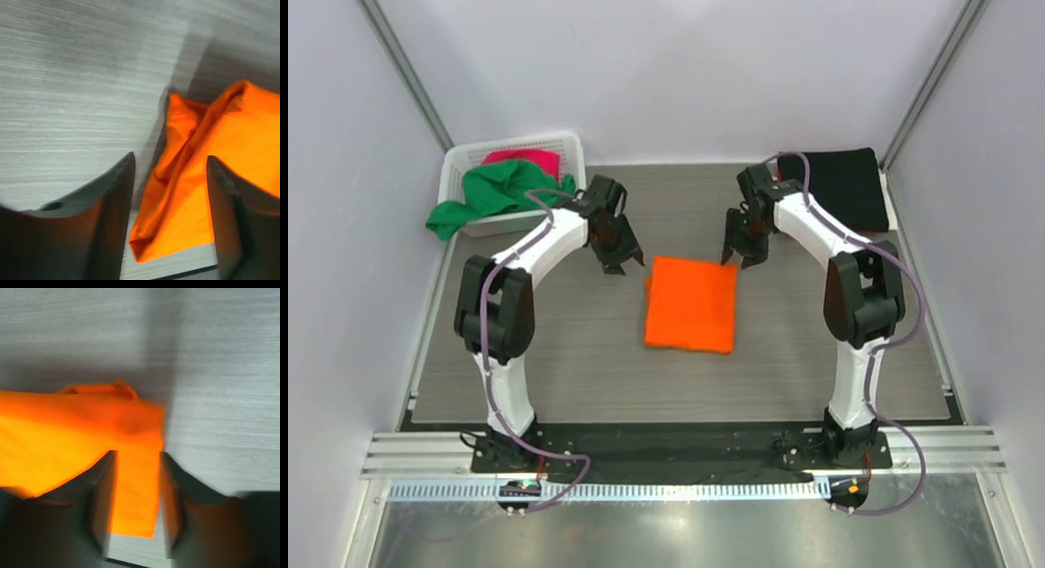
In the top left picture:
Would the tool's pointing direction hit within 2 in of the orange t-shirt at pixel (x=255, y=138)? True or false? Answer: False.
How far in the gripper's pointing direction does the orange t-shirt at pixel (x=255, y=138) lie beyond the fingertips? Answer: 0.036 m.
